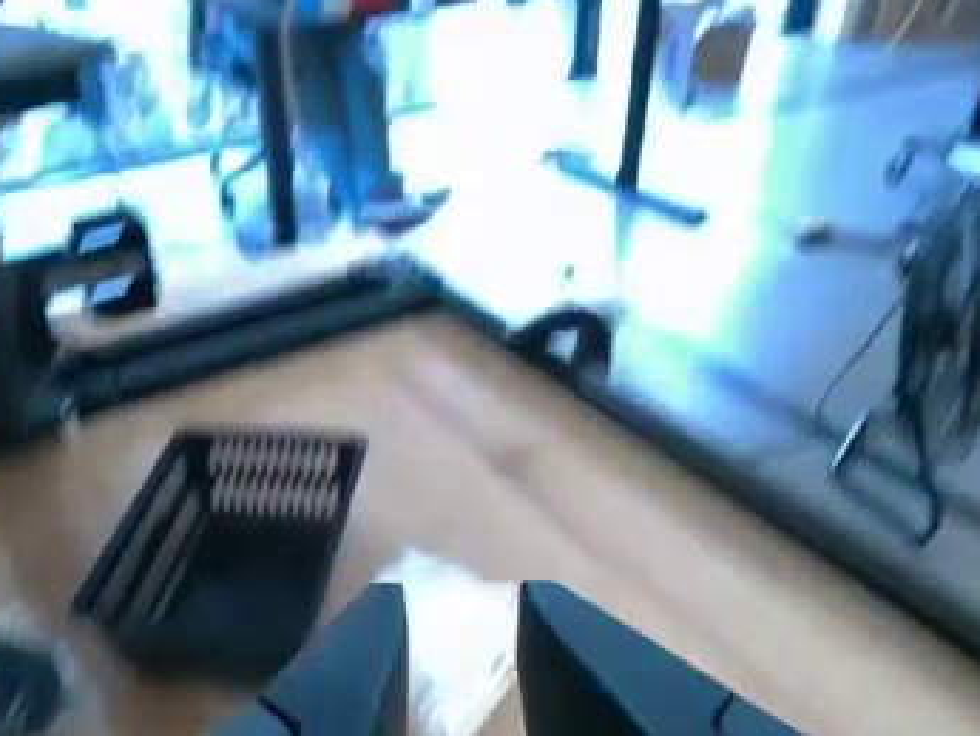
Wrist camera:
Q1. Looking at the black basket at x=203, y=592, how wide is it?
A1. about 11.2 centimeters

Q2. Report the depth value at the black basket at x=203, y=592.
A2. about 49.5 centimeters

